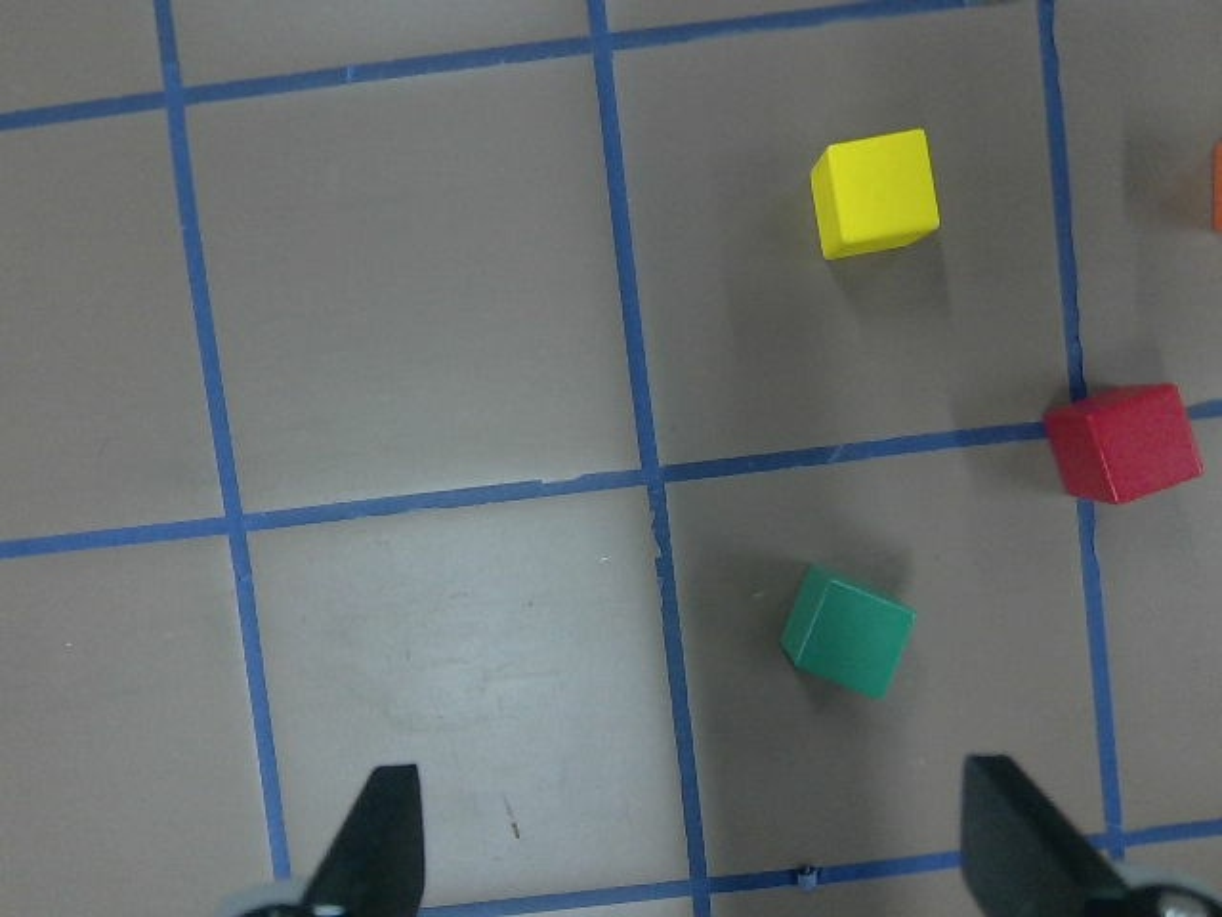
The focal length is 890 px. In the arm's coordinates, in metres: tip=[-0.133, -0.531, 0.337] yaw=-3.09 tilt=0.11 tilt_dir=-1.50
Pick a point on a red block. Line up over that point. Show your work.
Red block: at (1121, 444)
Where the gripper would land: (645, 559)
Error right in the image ~ 0.240 m
Error up in the image ~ 0.059 m
Image right, in the arm's axes = (cos(yaw), sin(yaw)) = (cos(-3.09), sin(-3.09)) = (-0.999, -0.052)
Image up, in the arm's axes = (-sin(yaw), cos(yaw)) = (0.052, -0.999)
Move = error right * image right + error up * image up = 0.240 * (-0.999, -0.052) + 0.059 * (0.052, -0.999) = (-0.237, -0.071) m
Target = tip + move = (-0.133, -0.531) + (-0.237, -0.071) = (-0.370, -0.602) m
Distance to move = sqrt((-0.237)**2 + (-0.071)**2) = 0.247 m
Already lined up (within 0.02 m)? 0.247 >= 0.02, so no
